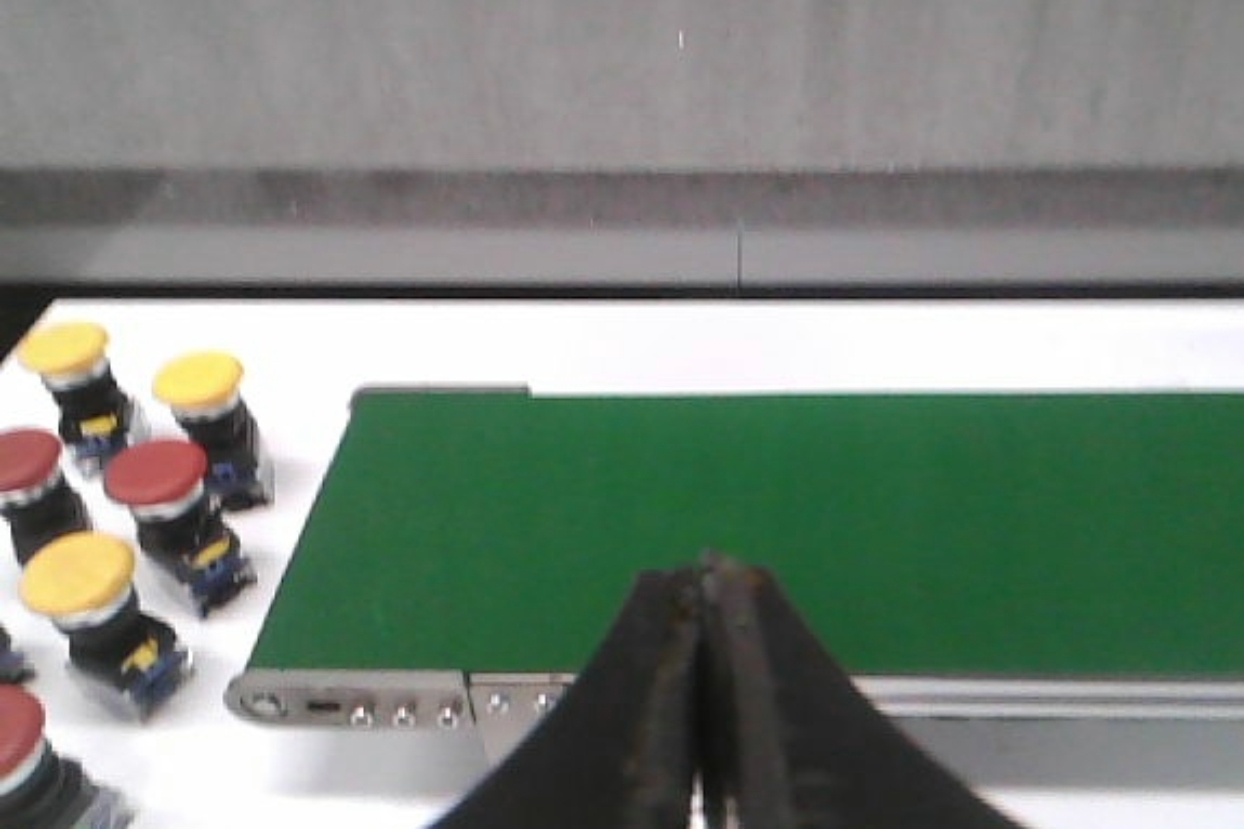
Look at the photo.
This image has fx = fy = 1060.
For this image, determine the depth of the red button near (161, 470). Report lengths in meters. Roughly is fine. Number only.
0.42
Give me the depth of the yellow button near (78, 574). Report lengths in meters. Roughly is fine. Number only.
0.38
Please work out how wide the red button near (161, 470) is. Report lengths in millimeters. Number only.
37
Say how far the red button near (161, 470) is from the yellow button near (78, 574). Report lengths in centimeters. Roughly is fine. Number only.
5
